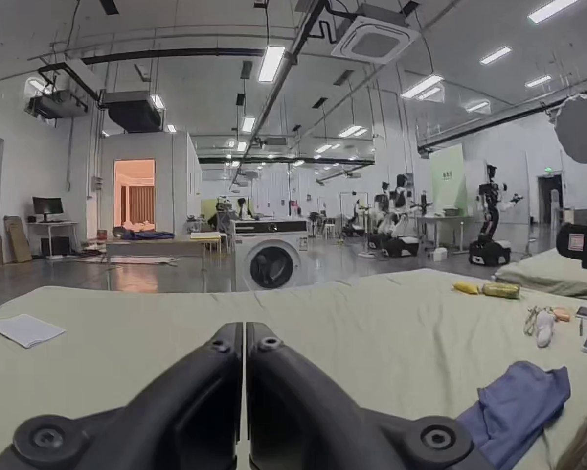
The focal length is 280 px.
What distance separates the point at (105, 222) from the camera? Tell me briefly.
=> 19.6ft or so.
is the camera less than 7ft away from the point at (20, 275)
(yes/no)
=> No.
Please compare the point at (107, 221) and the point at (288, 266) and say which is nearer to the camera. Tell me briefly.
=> Closer: the point at (288, 266)
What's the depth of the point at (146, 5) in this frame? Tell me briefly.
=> Close to 12.4ft.
